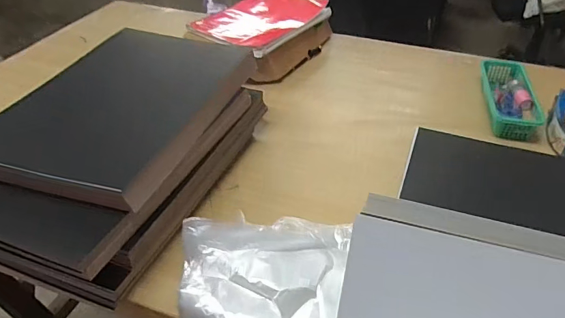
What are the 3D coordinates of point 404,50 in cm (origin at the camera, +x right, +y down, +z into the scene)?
(32.6, -28.7, 108.3)

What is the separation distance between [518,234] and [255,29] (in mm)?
792

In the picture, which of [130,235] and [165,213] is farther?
[165,213]

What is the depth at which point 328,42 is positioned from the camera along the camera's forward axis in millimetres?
1096

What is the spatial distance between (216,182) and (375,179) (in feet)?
0.854

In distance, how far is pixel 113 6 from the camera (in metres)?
1.300

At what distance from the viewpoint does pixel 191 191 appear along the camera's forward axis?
61.4 centimetres

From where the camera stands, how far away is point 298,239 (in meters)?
0.536

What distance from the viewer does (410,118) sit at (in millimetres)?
821

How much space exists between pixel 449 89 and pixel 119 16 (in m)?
0.975

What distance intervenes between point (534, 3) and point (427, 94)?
2.054 meters

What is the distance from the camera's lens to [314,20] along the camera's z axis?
3.332 feet

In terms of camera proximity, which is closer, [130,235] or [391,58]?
[130,235]

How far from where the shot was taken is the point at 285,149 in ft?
2.504

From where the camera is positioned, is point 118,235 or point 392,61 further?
point 392,61

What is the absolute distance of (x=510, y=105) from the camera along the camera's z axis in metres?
0.777

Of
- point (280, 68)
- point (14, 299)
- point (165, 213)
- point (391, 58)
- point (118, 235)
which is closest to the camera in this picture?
point (118, 235)

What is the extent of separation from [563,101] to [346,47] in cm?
52.2

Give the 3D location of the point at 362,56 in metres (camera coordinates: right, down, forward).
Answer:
(0.203, -0.257, 1.035)

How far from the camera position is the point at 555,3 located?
228.9 cm

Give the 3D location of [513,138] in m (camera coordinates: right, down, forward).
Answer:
(0.430, -0.038, 0.749)

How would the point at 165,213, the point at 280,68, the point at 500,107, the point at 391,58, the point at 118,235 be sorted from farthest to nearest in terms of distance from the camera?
the point at 391,58 > the point at 280,68 > the point at 500,107 > the point at 165,213 > the point at 118,235

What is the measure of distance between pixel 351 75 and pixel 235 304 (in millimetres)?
634
